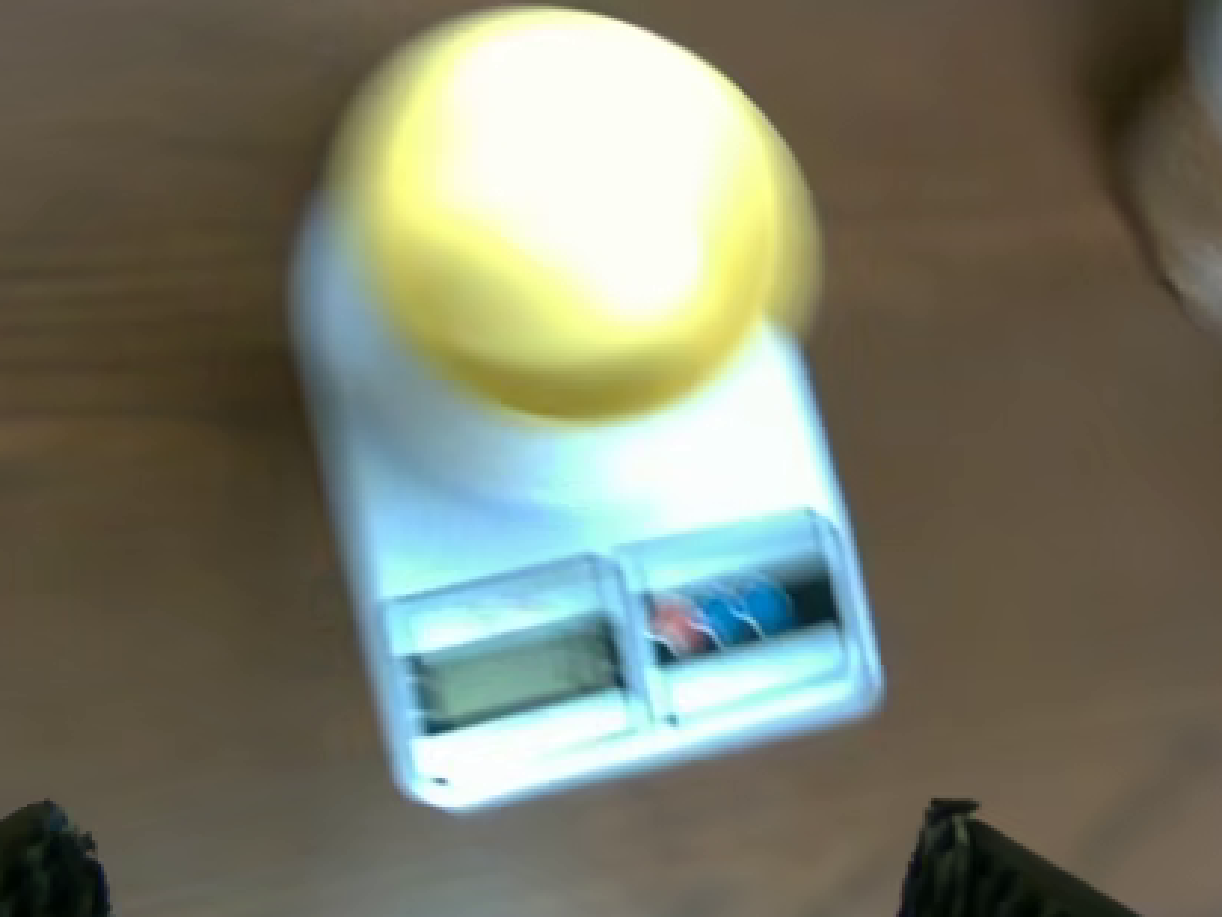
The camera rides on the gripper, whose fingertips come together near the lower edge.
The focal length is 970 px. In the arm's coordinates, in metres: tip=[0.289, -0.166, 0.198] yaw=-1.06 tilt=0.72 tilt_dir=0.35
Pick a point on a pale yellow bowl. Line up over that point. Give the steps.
Pale yellow bowl: at (570, 182)
Spot straight below the gripper: (405, 816)
Gap right in the image: about 0.041 m
Gap up in the image: about 0.187 m
Image right, in the arm's axes = (cos(yaw), sin(yaw)) = (cos(-1.06), sin(-1.06)) = (0.489, -0.872)
Image up, in the arm's axes = (-sin(yaw), cos(yaw)) = (0.872, 0.489)
Move = gap right * image right + gap up * image up = 0.041 * (0.489, -0.872) + 0.187 * (0.872, 0.489) = (0.183, 0.056) m
Goal = tip + move = (0.289, -0.166) + (0.183, 0.056) = (0.472, -0.110) m
Distance to move = sqrt(0.183^2 + 0.056^2) = 0.191 m
Already lined up (within 0.02 m)? 0.191 >= 0.02, so no
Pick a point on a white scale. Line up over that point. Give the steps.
White scale: at (609, 577)
Spot straight below the gripper: (405, 816)
Gap right in the image: about 0.058 m
Gap up in the image: about 0.071 m
Image right, in the arm's axes = (cos(yaw), sin(yaw)) = (cos(-1.06), sin(-1.06)) = (0.489, -0.872)
Image up, in the arm's axes = (-sin(yaw), cos(yaw)) = (0.872, 0.489)
Move = gap right * image right + gap up * image up = 0.058 * (0.489, -0.872) + 0.071 * (0.872, 0.489) = (0.090, -0.016) m
Goal = tip + move = (0.289, -0.166) + (0.090, -0.016) = (0.379, -0.182) m
Distance to move = sqrt(0.090^2 + (-0.016)^2) = 0.091 m
Already lined up (within 0.02 m)? 0.091 >= 0.02, so no
